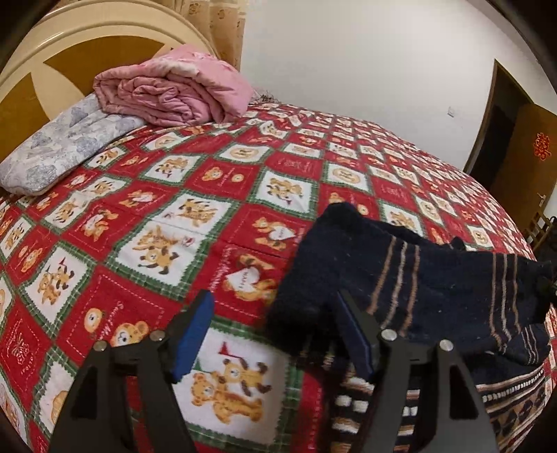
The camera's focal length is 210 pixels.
Locate a folded pink blanket and estimate the distance from the camera (centimeters).
Answer: (x=174, y=91), 46.7cm
Judging from the image, how far is point (x=305, y=102) from point (x=266, y=151)? Use centimeters.
Answer: 153.6cm.
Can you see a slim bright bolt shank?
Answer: No.
What's the range from the camera to the bedspread near (x=174, y=227)? Use centimeters.
Answer: 20.7cm.
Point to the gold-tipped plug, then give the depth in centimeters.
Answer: I can't answer that: there isn't a gold-tipped plug in the photo.
